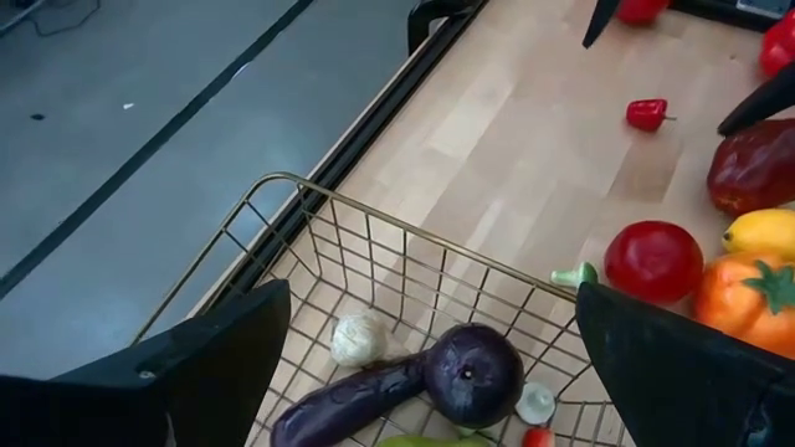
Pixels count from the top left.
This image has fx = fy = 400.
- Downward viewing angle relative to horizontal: 62 deg
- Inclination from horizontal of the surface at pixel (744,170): 46 deg
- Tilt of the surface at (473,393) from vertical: 69 deg
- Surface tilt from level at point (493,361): 11 deg
